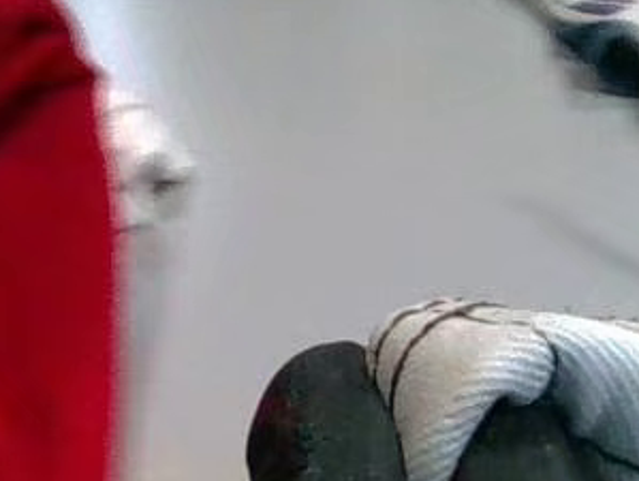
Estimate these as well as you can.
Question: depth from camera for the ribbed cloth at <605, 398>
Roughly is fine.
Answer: I'd estimate 7 cm.

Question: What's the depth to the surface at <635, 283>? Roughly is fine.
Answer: About 35 cm.

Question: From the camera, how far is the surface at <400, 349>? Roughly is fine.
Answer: I'd estimate 8 cm.

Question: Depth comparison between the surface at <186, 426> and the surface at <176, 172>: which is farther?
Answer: The more distant is the surface at <176, 172>.

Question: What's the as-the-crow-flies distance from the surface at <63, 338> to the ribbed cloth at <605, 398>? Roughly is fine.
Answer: About 24 cm.

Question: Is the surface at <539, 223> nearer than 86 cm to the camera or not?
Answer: Yes

